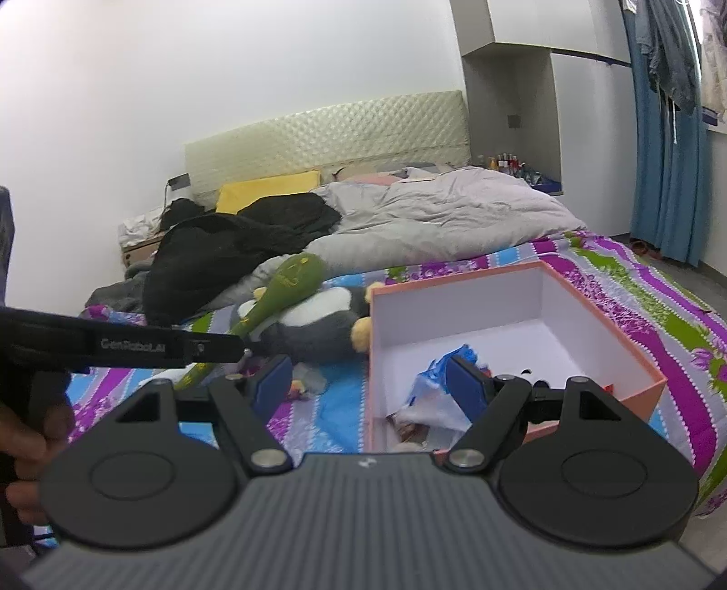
What distance separates pixel (x=427, y=399) from the camera?
Roughly 0.4 metres from the viewpoint.
What's the z-distance of pixel (x=109, y=172) from the camera?
Approximately 1.5 metres.
Which is closer to where the photo was taken from, pixel (x=456, y=184) or pixel (x=146, y=66)?
It's pixel (x=456, y=184).
Say the depth of pixel (x=118, y=271).
Maybe 1.6 metres.
How far back from the lens is pixel (x=239, y=12)?
It's 1.6 metres away.
Tell me the distance from the viewpoint to pixel (x=397, y=22).
Close to 1.7 metres.
